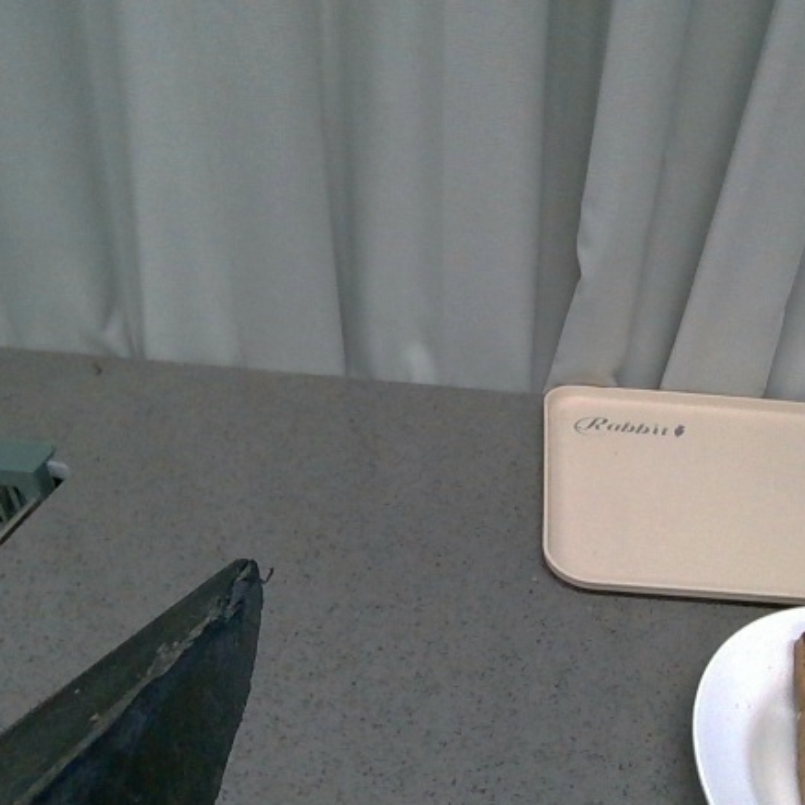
Measured against the claw, the plate @ column 741, row 737 lies right.
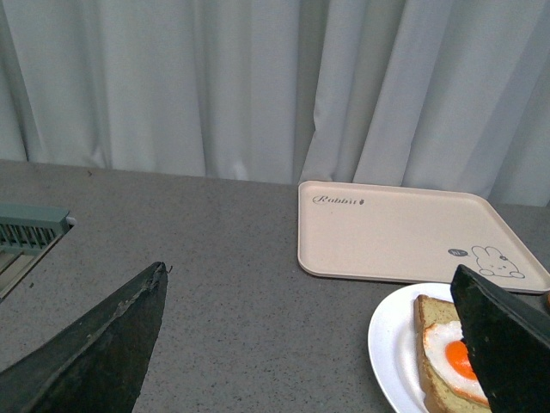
Measured against the claw, the plate @ column 387, row 345 lies right.
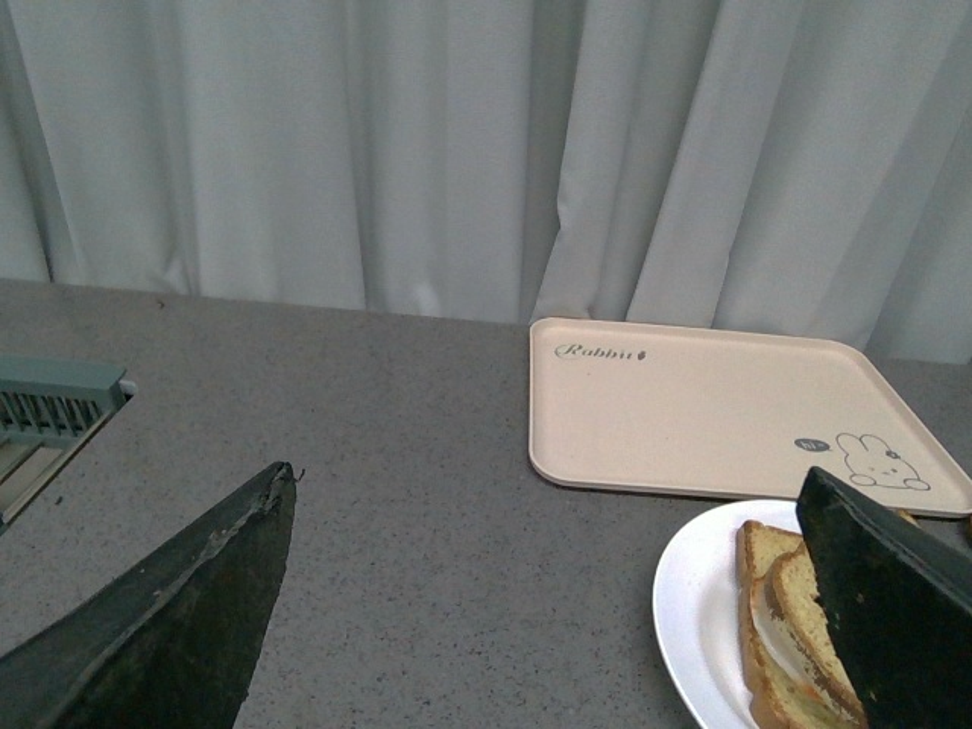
Measured against the claw, the plate @ column 696, row 600 lies right.
